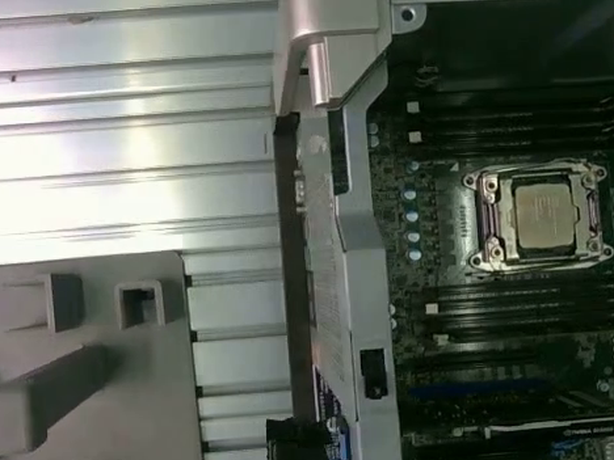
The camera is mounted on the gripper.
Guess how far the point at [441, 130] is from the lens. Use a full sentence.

The point at [441, 130] appears at a camera distance of 37.1 cm.

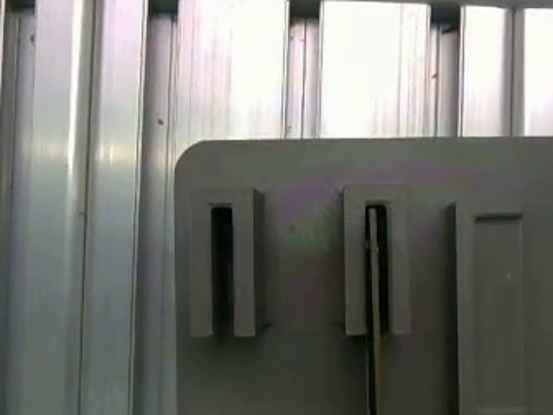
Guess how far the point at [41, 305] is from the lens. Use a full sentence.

The point at [41, 305] appears at a camera distance of 18.9 cm.

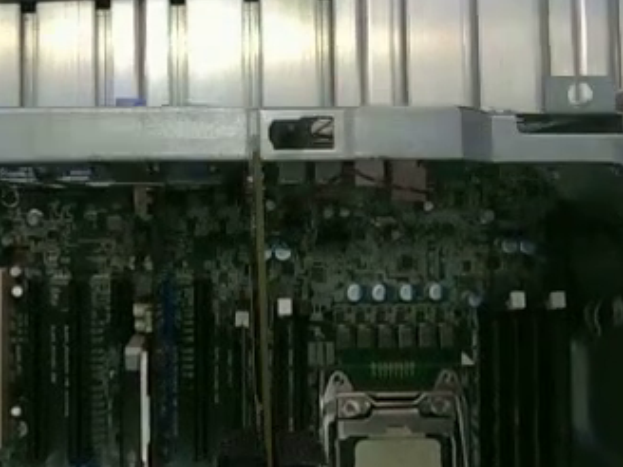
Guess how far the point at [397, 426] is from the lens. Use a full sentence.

The point at [397, 426] appears at a camera distance of 39.0 cm.

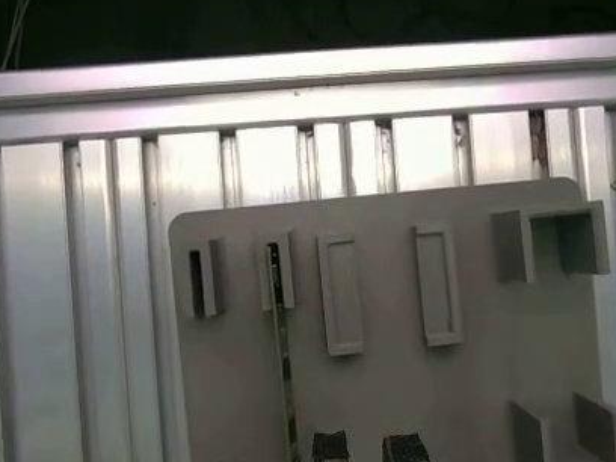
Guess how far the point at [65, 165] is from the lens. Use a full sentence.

The point at [65, 165] appears at a camera distance of 31.1 cm.

